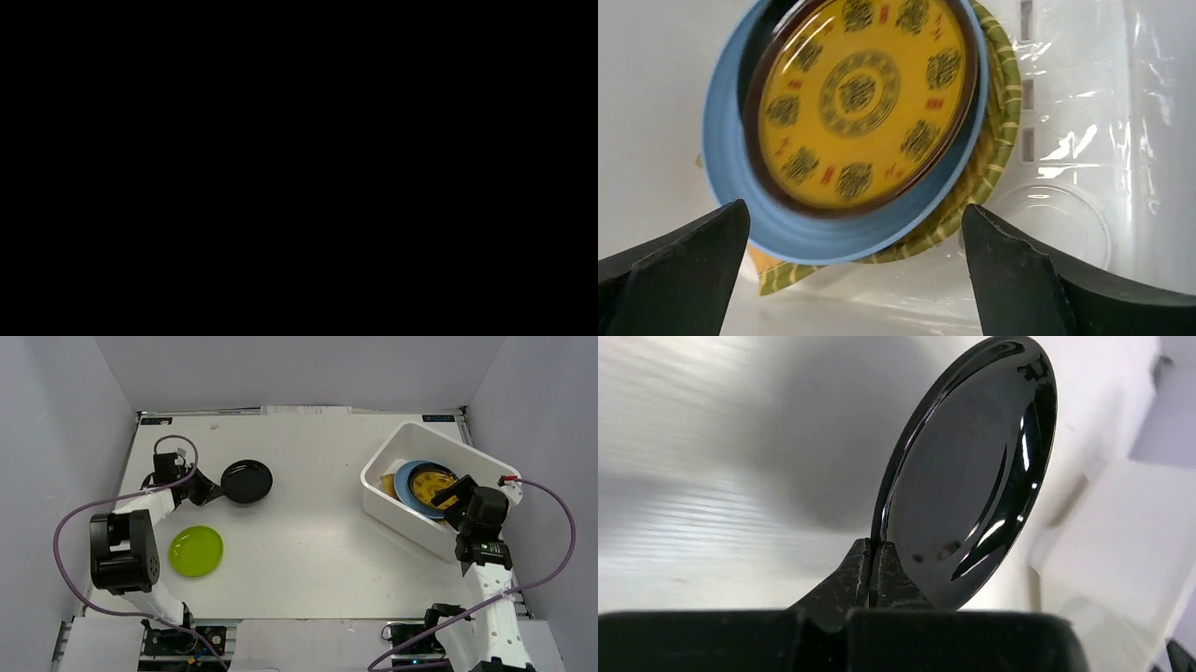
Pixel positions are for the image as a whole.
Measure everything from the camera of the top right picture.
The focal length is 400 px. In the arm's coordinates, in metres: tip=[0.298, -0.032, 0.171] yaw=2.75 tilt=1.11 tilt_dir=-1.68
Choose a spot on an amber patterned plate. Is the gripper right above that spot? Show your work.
Amber patterned plate: pixel (861, 93)
Where the gripper would land: (913, 217)
Offset right in the picture ≈ -0.037 m
Offset up in the picture ≈ 0.074 m
Picture right, in the arm's axes = (cos(yaw), sin(yaw)) = (cos(2.75), sin(2.75)) = (-0.924, 0.382)
Picture up, in the arm's axes = (-sin(yaw), cos(yaw)) = (-0.382, -0.924)
Move = offset right · picture right + offset up · picture up = -0.037 · (-0.924, 0.382) + 0.074 · (-0.382, -0.924) = (0.006, -0.083) m
Target = tip + move = (0.298, -0.032) + (0.006, -0.083) = (0.304, -0.115) m
Length of the move = √(0.006² + (-0.083)²) = 0.083 m
Lined up (within 0.02 m)? 0.083 ≥ 0.02, so no
